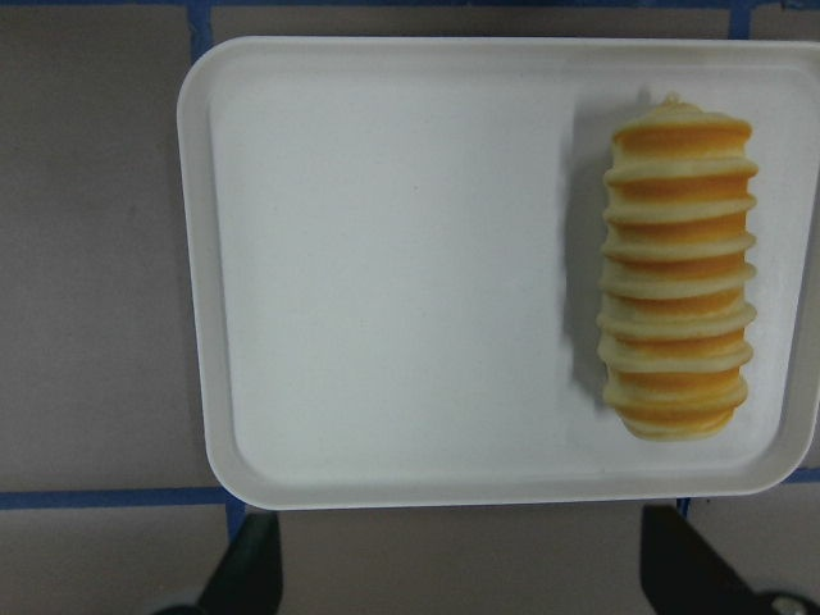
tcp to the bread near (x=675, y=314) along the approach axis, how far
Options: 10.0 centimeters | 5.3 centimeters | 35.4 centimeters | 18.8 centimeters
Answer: 10.0 centimeters
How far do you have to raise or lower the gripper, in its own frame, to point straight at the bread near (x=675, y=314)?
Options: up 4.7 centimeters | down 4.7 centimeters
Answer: up 4.7 centimeters
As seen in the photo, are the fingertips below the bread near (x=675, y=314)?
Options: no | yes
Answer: yes
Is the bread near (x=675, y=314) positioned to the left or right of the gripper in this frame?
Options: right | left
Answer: right
